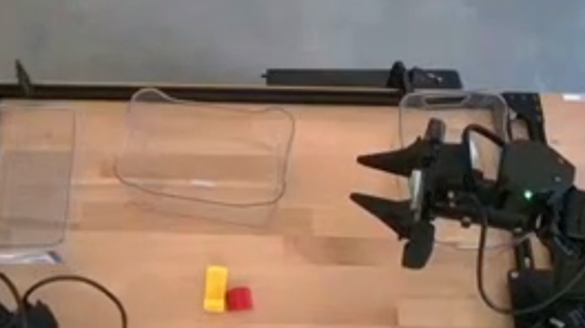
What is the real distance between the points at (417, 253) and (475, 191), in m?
0.10
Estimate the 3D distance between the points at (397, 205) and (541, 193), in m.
0.16
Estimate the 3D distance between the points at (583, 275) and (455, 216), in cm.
21.6
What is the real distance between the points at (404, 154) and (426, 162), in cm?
3.1
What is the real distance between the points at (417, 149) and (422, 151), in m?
0.01
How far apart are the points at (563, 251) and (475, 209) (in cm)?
10.7
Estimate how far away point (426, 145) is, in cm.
85.5
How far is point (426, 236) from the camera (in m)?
0.79
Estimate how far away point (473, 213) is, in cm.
82.0
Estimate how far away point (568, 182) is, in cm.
73.9
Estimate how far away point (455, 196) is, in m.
0.76
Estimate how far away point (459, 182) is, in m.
0.76
